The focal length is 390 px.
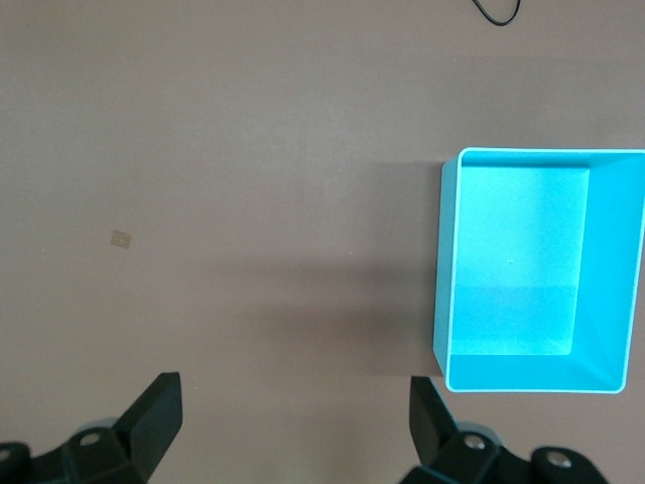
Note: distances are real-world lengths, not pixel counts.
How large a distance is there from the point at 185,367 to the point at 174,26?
0.52 metres

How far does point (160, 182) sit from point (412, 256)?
0.40 m

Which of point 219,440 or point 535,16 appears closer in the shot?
point 535,16

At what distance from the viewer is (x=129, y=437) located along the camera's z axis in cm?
11.2

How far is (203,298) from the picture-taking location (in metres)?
0.61

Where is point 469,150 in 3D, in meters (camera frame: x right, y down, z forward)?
(0.178, -0.115, 0.481)

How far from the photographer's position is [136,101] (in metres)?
0.57

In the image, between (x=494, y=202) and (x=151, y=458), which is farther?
(x=494, y=202)

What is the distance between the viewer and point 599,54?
564mm

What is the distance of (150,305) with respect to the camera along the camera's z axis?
0.61 meters

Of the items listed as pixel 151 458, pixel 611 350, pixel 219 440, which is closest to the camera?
pixel 151 458

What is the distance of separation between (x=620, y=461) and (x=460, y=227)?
1.573 feet

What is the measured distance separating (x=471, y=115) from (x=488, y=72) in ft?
0.22

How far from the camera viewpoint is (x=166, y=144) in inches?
22.95

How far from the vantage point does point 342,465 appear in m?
0.64

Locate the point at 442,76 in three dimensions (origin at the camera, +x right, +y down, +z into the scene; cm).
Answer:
(17.3, -24.6, 56.9)

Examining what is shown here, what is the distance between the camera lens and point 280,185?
589 millimetres

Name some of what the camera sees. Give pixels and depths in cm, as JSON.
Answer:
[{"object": "bin", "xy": [448, 304], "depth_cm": 51.6}]
